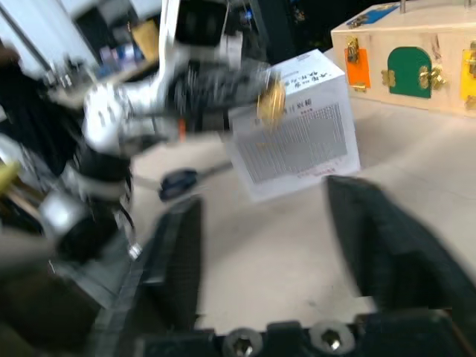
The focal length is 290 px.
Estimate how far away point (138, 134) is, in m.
0.299
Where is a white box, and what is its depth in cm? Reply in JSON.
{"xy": [297, 134], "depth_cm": 36.3}
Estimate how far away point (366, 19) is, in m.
0.479
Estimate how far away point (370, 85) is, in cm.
50.5
